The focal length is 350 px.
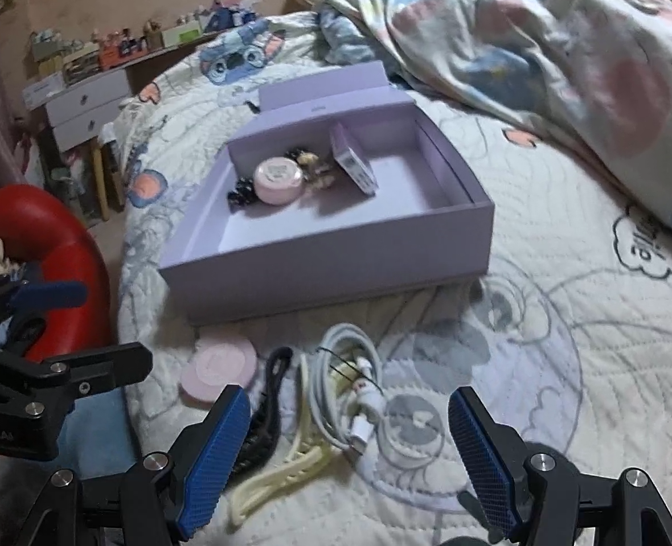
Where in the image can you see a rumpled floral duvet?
(613, 56)

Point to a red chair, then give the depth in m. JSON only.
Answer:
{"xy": [55, 238], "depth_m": 0.664}

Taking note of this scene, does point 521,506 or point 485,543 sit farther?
point 485,543

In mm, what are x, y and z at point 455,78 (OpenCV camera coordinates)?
(187, -316, 477)

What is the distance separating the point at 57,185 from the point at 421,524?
1.802 metres

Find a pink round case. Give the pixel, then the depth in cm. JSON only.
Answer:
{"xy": [278, 181], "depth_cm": 33.1}

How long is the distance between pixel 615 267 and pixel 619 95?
211 millimetres

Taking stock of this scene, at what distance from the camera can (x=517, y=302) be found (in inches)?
8.85

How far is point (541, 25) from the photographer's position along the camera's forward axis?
0.348 metres

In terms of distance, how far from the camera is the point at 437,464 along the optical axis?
6.19 inches

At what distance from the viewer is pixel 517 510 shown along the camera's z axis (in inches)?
2.21

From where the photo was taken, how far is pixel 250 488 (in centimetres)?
15.3

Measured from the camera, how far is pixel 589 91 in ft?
0.956

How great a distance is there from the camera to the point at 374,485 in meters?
0.155

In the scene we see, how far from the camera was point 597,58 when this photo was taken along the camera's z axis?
0.272 m

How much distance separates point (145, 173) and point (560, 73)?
58.4 centimetres

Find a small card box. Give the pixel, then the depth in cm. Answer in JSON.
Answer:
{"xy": [354, 164], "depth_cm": 30.0}

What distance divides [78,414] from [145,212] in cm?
24.1

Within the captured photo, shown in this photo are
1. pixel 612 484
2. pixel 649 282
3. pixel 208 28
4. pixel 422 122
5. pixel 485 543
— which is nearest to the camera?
pixel 612 484

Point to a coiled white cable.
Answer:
[351,392]

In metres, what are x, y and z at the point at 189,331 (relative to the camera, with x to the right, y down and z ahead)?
(-0.110, 0.042, 0.244)

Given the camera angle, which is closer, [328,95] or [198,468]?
[198,468]

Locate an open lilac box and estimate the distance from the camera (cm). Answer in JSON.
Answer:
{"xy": [357, 261], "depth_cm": 21.7}
